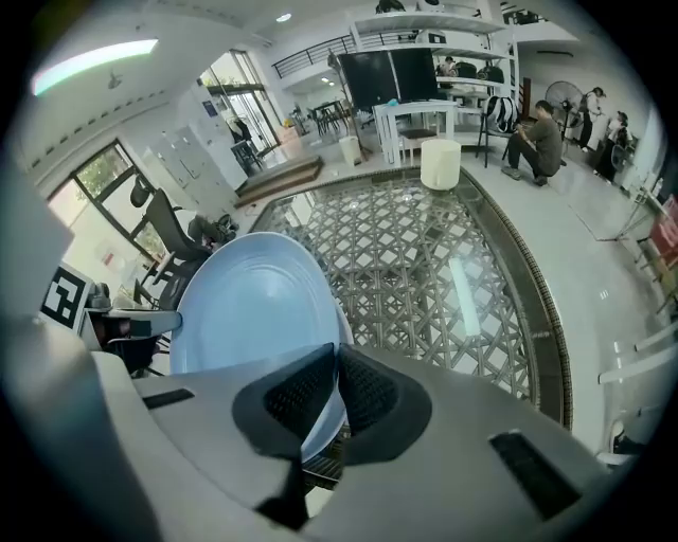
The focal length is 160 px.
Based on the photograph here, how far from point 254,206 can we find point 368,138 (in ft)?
7.100

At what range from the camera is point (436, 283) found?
20.4cm

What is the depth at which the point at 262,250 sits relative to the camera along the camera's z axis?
163mm

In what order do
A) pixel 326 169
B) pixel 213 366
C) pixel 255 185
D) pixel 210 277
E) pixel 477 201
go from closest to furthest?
pixel 213 366 → pixel 210 277 → pixel 477 201 → pixel 326 169 → pixel 255 185

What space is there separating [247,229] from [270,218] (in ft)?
6.179

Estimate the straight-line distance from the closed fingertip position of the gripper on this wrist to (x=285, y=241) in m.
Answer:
0.101

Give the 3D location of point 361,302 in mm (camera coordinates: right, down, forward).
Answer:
(31, 50, 226)

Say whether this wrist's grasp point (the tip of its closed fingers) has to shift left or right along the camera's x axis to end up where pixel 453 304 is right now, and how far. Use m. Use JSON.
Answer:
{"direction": "right", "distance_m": 0.155}

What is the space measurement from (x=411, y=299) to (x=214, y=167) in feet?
11.763

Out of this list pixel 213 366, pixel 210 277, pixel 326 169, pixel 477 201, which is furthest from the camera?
pixel 326 169

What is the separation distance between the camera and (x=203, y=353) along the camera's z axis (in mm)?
145

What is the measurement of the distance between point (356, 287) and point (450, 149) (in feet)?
1.025

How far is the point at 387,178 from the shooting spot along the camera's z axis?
0.391m

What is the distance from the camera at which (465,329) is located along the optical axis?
0.512 feet

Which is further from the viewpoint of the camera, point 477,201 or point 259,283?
point 477,201

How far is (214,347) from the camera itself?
14.8 cm

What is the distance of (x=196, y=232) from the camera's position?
57.52 inches

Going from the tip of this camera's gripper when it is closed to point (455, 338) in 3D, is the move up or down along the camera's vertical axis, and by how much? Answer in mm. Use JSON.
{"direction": "down", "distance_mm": 31}

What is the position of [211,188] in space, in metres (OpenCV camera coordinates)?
(-2.237, -1.368, 2.164)

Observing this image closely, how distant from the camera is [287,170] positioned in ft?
7.775

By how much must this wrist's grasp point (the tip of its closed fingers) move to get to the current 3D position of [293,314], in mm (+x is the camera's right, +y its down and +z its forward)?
(-37, -8, 38)

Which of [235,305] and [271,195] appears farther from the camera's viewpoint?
[271,195]

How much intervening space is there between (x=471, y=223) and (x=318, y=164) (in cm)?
270.8

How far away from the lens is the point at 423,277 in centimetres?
21.6

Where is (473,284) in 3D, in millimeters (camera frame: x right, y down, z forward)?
(182, 23, 182)

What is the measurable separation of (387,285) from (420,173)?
34.1 centimetres

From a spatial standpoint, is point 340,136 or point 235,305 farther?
point 340,136
